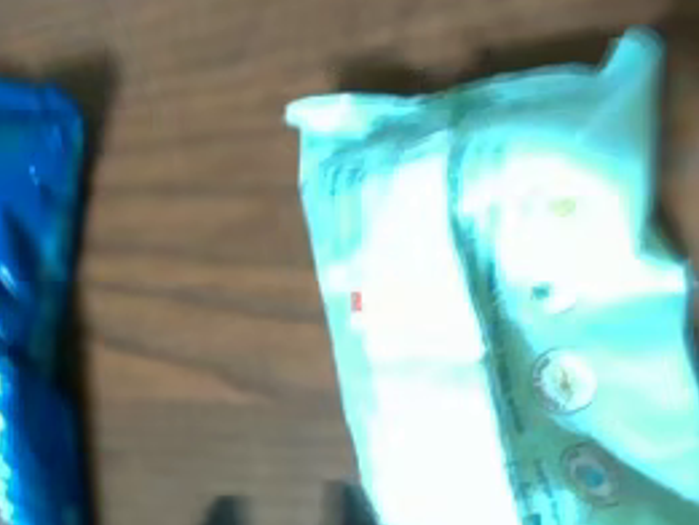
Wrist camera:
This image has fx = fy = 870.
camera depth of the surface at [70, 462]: 25.3 centimeters
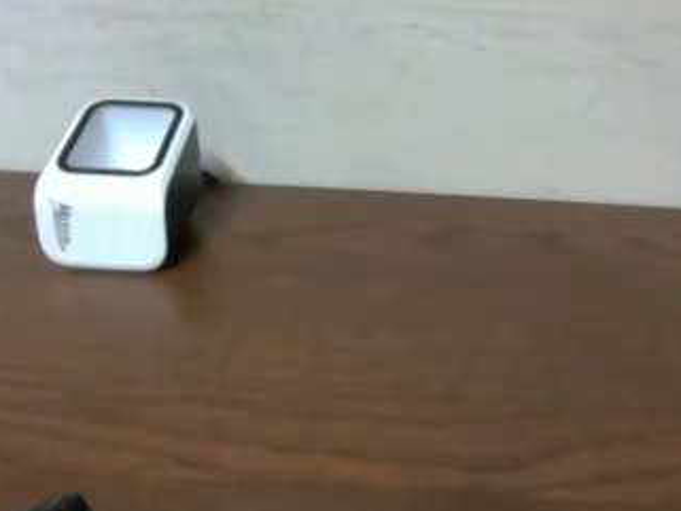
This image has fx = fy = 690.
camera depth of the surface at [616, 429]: 34.1 centimeters
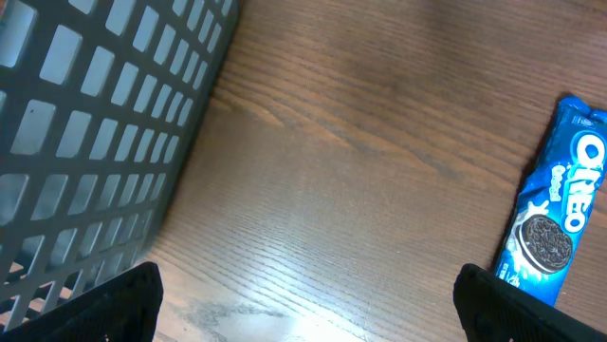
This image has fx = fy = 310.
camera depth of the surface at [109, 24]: 16.3 centimeters
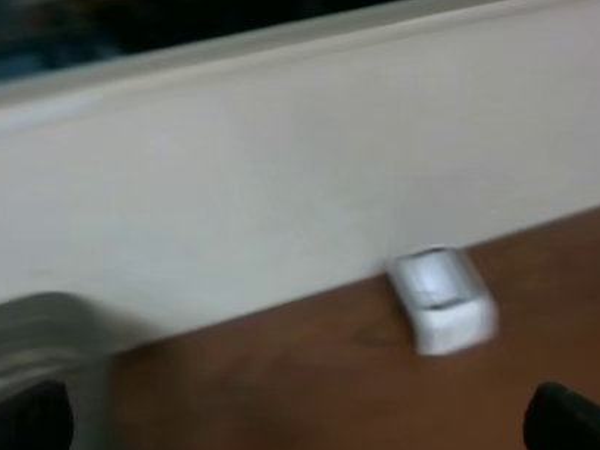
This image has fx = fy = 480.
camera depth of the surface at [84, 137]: 48.5 centimeters
